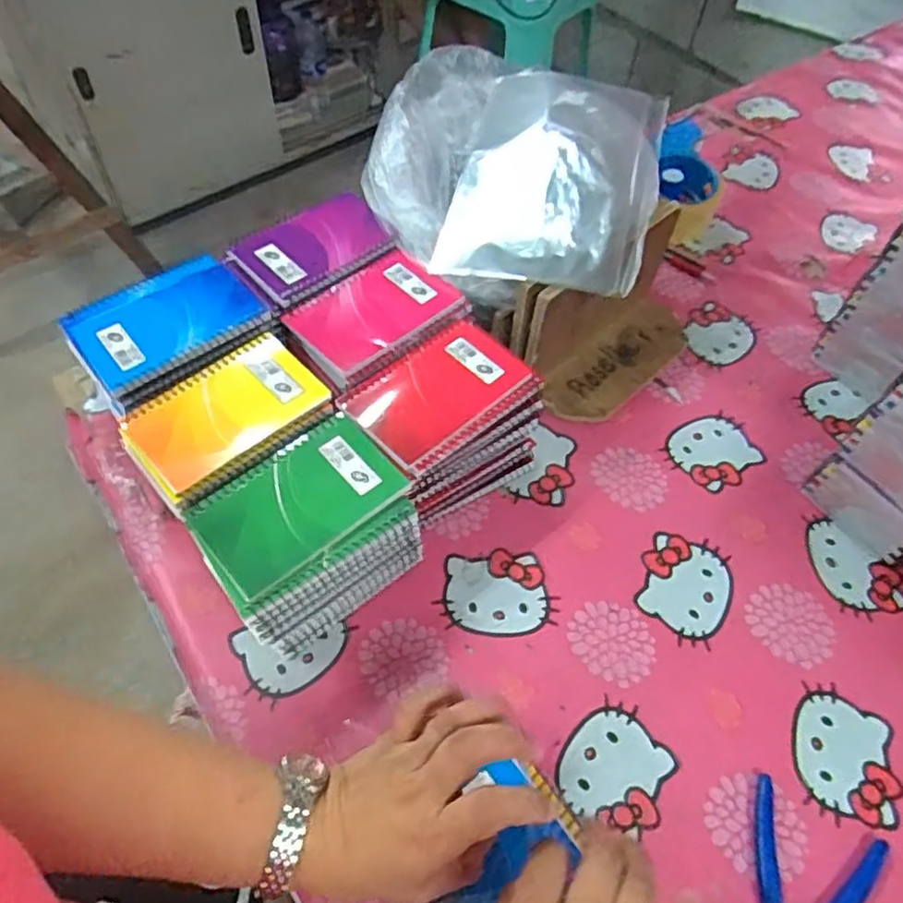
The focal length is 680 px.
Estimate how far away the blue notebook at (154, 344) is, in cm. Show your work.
Edge pixels: (86, 371), (241, 277)
Real size ≈ 14.4 cm
Size in the image = √((241 - 86)² + (371 - 277)²) = 181 px
Distance = focal length × real size / size in the image = 680 × 14.4 / 181 = 54.1 cm
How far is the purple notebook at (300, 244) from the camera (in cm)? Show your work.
Edge pixels: (251, 281), (372, 212)
Real size ≈ 12.2 cm
Size in the image = √((372 - 251)² + (281 - 212)²) = 139 px
Distance = focal length × real size / size in the image = 680 × 12.2 / 139 = 59.7 cm
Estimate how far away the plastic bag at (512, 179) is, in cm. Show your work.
Edge pixels: (371, 143), (652, 218)
Real size ≈ 27.0 cm
Size in the image = √((652 - 371)² + (218 - 143)²) = 291 px
Distance = focal length × real size / size in the image = 680 × 27.0 / 291 = 63.1 cm
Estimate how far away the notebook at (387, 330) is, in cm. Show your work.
Edge pixels: (309, 363), (443, 278)
Real size ≈ 13.2 cm
Size in the image = √((443 - 309)² + (363 - 278)²) = 159 px
Distance = focal length × real size / size in the image = 680 × 13.2 / 159 = 56.5 cm
